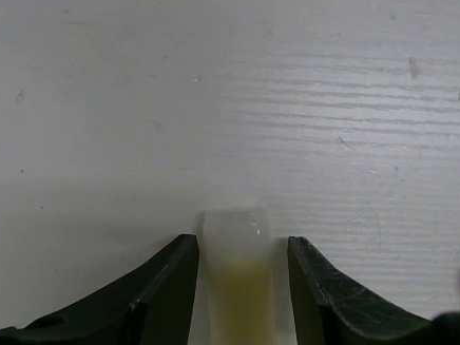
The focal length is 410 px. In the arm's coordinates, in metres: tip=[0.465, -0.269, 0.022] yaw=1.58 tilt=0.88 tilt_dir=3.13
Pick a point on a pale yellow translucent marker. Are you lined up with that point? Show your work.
Pale yellow translucent marker: pixel (238, 298)
Spot straight below the gripper: (241, 243)
Offset right in the picture ~ -0.001 m
Offset up in the picture ~ -0.018 m
Picture right, in the arm's axes = (cos(yaw), sin(yaw)) = (cos(1.58), sin(1.58)) = (-0.009, 1.000)
Picture up, in the arm's axes = (-sin(yaw), cos(yaw)) = (-1.000, -0.009)
Move = offset right * picture right + offset up * picture up = -0.001 * (-0.009, 1.000) + (-0.018) * (-1.000, -0.009) = (0.018, -0.001) m
Goal = tip + move = (0.465, -0.269) + (0.018, -0.001) = (0.483, -0.270) m
Distance to move = sqrt(0.018**2 + (-0.001)**2) = 0.018 m
Lined up (within 0.02 m)? 0.018 < 0.02, so yes
